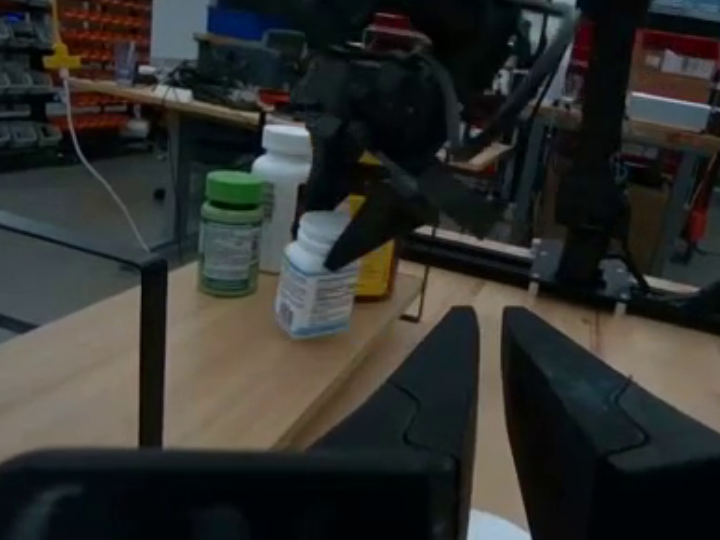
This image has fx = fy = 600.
Compared with the fingertips, the small white medicine bottle at (315, 283) sits off to the side by 10.3 cm left.
Compared with the fingertips, the green bottle at (231, 233) sits off to the side by 17.8 cm left.
Along the tool axis, the green bottle at (231, 233) sits beyond the tool tip by 34.7 cm.
Ignoring sideways offset, the small white medicine bottle at (315, 283) is ahead of the fingertips along the tool axis by 29.6 cm.
